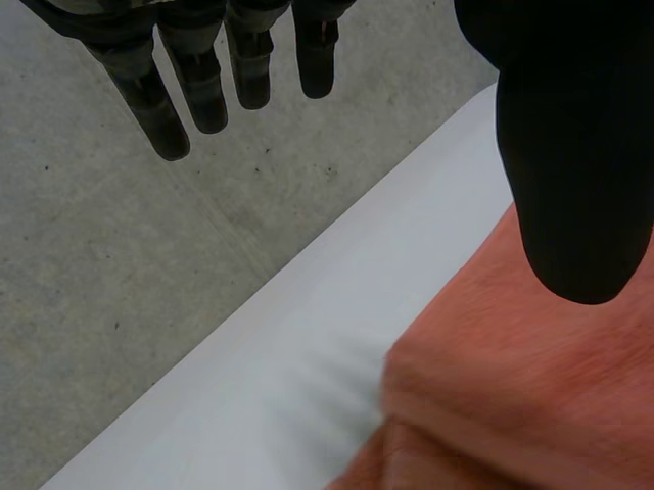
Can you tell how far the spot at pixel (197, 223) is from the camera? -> about 611 millimeters
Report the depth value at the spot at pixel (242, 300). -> about 642 millimeters
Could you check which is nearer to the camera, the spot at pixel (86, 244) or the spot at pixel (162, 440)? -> the spot at pixel (162, 440)
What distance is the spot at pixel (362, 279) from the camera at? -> about 432 millimeters
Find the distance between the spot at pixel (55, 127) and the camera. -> about 526 millimeters
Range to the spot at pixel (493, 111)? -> about 675 millimeters
